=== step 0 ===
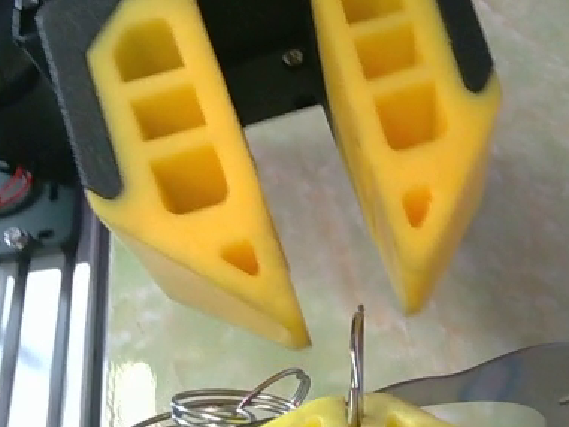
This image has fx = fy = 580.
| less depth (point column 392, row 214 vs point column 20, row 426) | point column 392, row 214 |
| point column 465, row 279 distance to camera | 0.35 metres |
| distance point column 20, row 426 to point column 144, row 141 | 0.30 metres |
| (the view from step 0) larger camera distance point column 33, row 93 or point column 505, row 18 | point column 505, row 18 |
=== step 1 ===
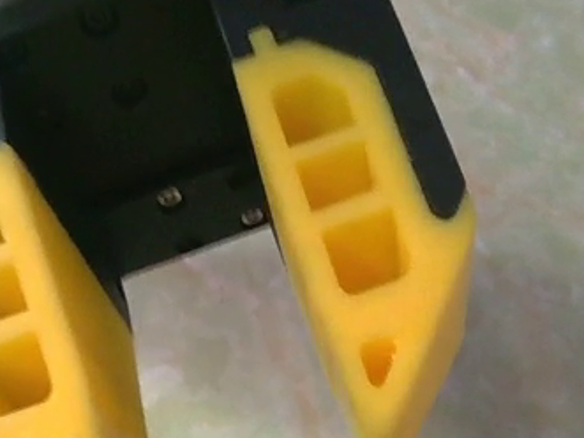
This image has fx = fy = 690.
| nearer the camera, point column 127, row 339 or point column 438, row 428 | point column 127, row 339 |
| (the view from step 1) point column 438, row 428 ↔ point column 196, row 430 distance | 0.12 metres |
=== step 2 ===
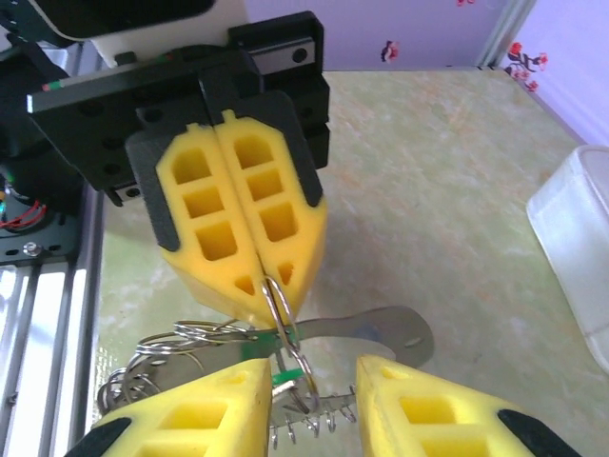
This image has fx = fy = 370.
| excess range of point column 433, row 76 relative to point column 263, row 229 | 0.56 metres |
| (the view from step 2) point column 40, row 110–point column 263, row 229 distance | 0.08 metres |
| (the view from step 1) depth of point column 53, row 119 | 0.13 metres |
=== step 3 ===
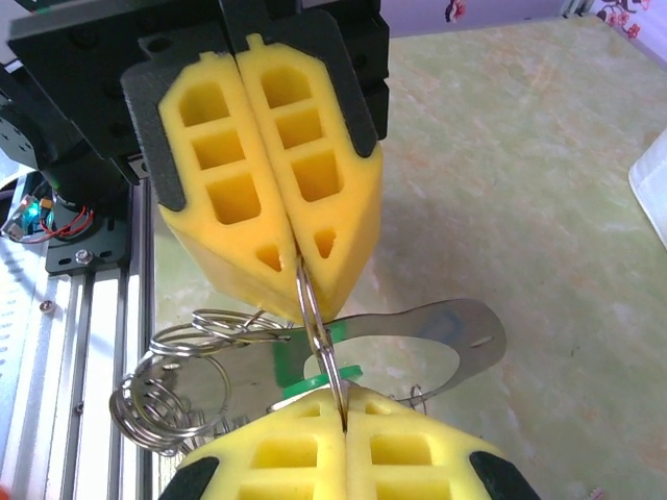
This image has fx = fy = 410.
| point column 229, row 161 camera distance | 0.09 metres |
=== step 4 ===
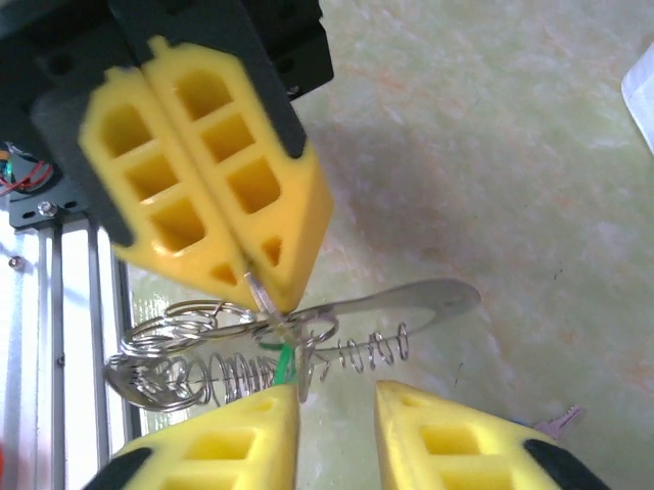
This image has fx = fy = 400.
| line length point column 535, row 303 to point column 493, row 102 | 0.21 metres |
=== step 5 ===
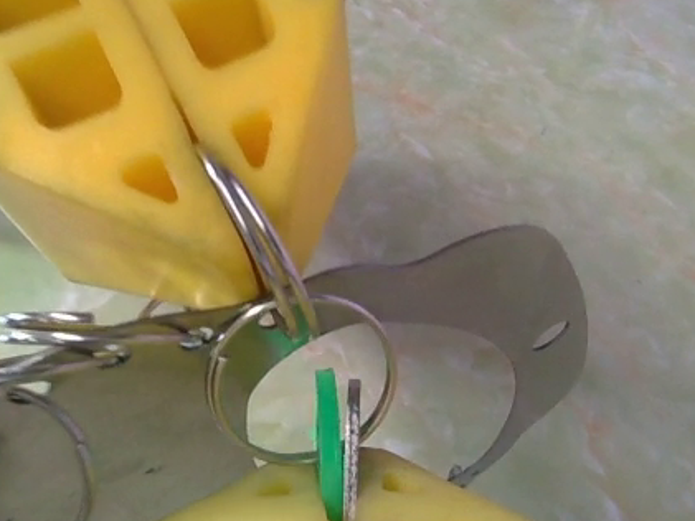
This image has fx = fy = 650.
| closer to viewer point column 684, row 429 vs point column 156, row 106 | point column 156, row 106 |
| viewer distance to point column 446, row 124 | 0.43 metres |
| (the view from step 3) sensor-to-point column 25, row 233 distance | 0.38 metres |
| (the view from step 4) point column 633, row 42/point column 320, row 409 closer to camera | point column 320, row 409 |
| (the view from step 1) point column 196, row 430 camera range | 0.35 metres |
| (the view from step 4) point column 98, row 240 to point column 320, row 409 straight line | 0.24 metres |
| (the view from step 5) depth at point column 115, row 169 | 0.07 metres |
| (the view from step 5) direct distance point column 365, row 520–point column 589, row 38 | 0.51 metres |
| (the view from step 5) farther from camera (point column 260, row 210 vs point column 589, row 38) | point column 589, row 38 |
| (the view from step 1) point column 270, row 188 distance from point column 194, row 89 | 0.04 metres |
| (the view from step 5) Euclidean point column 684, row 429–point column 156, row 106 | 0.30 metres |
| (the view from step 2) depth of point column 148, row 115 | 0.12 metres |
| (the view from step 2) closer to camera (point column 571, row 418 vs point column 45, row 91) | point column 45, row 91 |
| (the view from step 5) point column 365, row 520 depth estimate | 0.07 metres |
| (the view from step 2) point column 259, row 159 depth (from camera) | 0.12 metres |
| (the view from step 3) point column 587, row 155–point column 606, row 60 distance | 0.23 metres |
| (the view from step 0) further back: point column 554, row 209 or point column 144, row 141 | point column 554, row 209 |
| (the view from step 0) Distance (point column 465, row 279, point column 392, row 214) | 0.28 metres |
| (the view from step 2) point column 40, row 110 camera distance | 0.11 metres |
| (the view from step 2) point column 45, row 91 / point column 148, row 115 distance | 0.03 metres |
